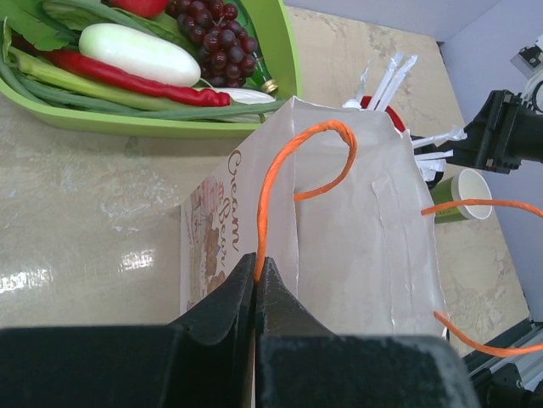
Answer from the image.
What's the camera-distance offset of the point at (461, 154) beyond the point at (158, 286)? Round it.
6 cm.
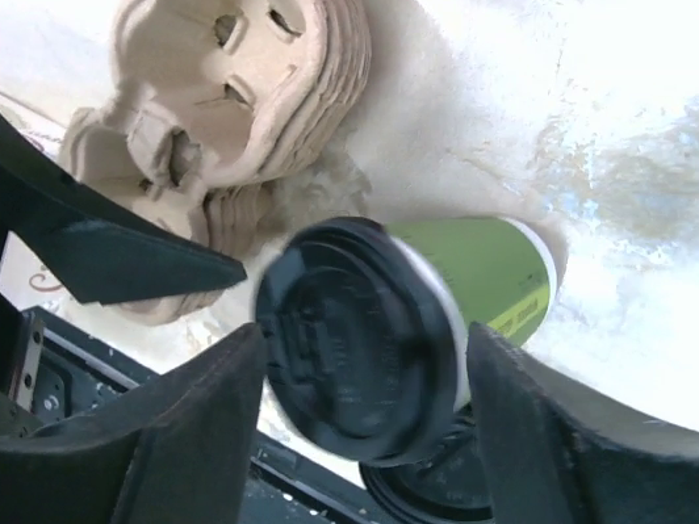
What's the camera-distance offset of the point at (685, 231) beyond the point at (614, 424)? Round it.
15 cm.
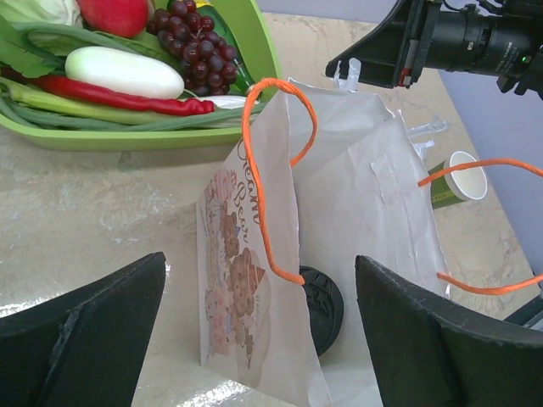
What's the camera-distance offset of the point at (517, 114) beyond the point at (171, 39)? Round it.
33 cm.
